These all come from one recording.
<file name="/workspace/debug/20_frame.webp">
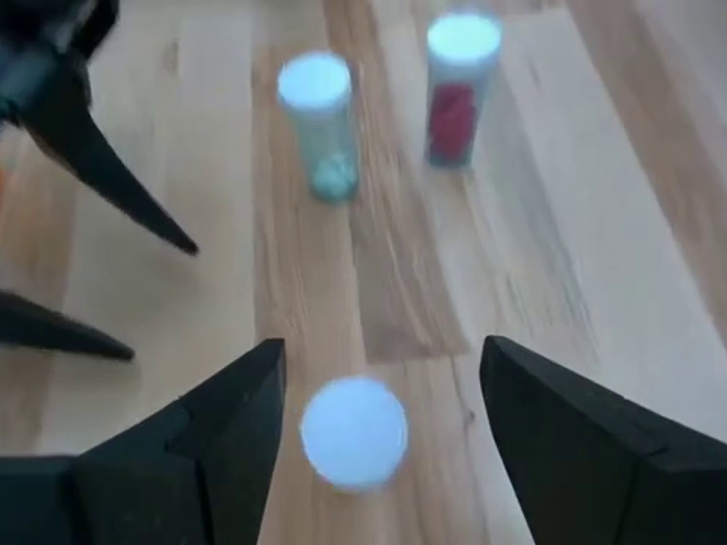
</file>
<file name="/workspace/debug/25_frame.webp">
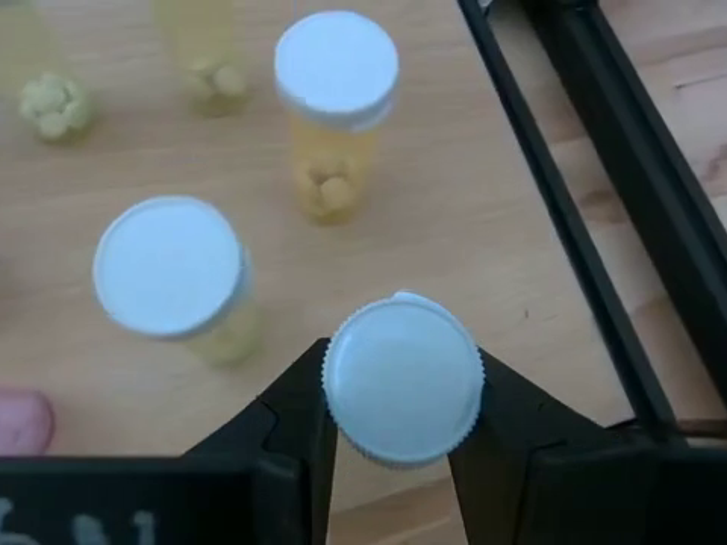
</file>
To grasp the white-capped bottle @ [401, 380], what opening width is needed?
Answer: 1 in
